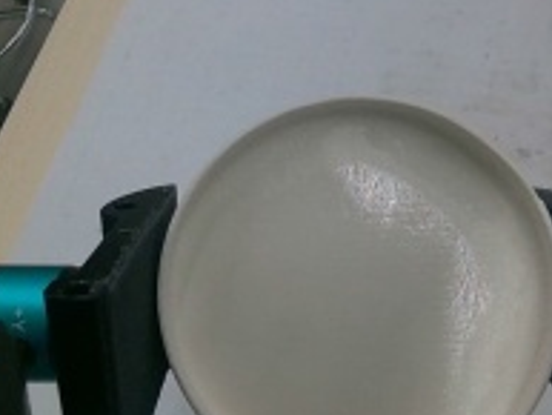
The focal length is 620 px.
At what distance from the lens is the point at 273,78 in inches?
18.74

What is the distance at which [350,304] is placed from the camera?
0.080 m

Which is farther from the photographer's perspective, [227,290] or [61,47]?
[61,47]

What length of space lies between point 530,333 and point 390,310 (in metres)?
0.018

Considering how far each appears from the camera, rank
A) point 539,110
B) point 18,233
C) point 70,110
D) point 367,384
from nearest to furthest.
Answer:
point 367,384, point 539,110, point 18,233, point 70,110

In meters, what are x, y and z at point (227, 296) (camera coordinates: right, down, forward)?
(-0.006, 0.012, 0.082)

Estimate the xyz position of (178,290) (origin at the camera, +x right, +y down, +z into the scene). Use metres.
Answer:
(-0.013, 0.011, 0.083)

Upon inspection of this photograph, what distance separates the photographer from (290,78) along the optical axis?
1.552ft

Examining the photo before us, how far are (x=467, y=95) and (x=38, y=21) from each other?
1239 mm

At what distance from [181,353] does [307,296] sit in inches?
0.71

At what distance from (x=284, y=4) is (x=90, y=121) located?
7.10 inches

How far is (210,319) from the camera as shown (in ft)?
0.269

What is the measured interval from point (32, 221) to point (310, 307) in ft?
1.389

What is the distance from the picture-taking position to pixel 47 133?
1.652 feet

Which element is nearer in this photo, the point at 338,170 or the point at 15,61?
the point at 338,170

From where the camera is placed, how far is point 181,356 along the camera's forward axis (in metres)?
0.081

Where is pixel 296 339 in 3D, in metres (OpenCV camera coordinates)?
(0.003, 0.017, 0.080)

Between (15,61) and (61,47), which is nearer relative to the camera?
(61,47)

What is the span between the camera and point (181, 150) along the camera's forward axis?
1.524ft

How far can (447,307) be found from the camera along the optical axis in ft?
0.261

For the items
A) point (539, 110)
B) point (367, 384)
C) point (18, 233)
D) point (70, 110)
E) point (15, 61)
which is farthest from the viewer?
point (15, 61)

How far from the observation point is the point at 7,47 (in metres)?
1.346
